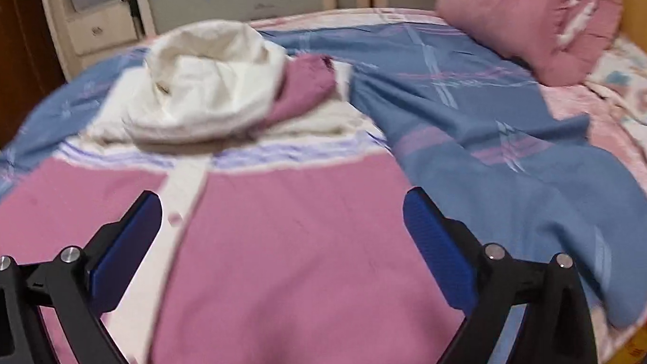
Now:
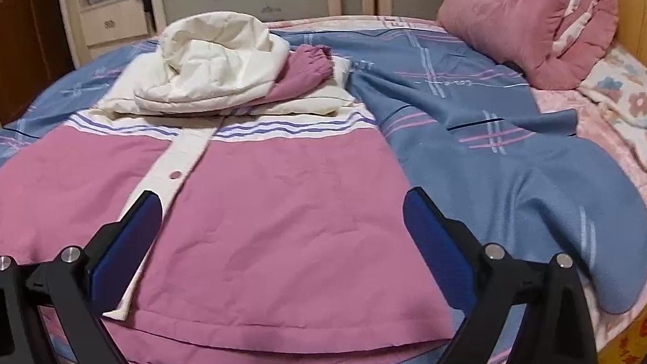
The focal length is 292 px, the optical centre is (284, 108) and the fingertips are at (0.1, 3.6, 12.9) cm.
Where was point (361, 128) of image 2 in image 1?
[372, 152]
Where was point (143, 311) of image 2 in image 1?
out of view
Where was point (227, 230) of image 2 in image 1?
[238, 287]
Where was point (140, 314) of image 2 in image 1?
out of view
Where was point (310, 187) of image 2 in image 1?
[323, 231]
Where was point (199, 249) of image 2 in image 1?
[211, 308]
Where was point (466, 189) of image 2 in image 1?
[485, 213]
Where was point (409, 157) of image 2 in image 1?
[424, 179]
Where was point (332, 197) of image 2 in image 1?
[348, 242]
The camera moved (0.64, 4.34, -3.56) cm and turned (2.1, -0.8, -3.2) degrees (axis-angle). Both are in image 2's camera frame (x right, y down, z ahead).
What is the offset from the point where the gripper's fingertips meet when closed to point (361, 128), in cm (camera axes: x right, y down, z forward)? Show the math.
Same point in image 1: (372, 152)
Lens distortion: small
Without the rotation = (372, 152) rotated by (-2.1, 0.8, 3.2) degrees = (374, 168)
Parallax in y = 168 - 128 = 40 px
Pixels from centre = 168 - 108 = 60 px
Depth = (focal length * move down - pixels from centre * move ahead) / parallax = (292 * 4.34 - 60 * (-3.56)) / 40 = (1267.28 - (-213.6)) / 40 = 1480.88 / 40 = 37.0 cm
Right of the camera: about 10.0 cm
Down from the camera: about 2.5 cm
Offset = (right, down, depth) - fingertips = (10.0, 2.5, 37.0) - (0.1, 3.6, 12.9) = (9.9, -1.1, 24.1) cm
If I closed now, would that point be between the fingertips? no
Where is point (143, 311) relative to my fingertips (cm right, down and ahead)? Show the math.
Same point in image 1: out of view, so can't triangulate
Estimated depth: about 16.6 cm
Right of the camera: about -10.9 cm
Down from the camera: about 15.7 cm
Offset = (right, down, depth) - fingertips = (-10.9, 15.7, 16.6) - (0.1, 3.6, 12.9) = (-11.0, 12.1, 3.7) cm
If I closed now, would that point be between the fingertips? no
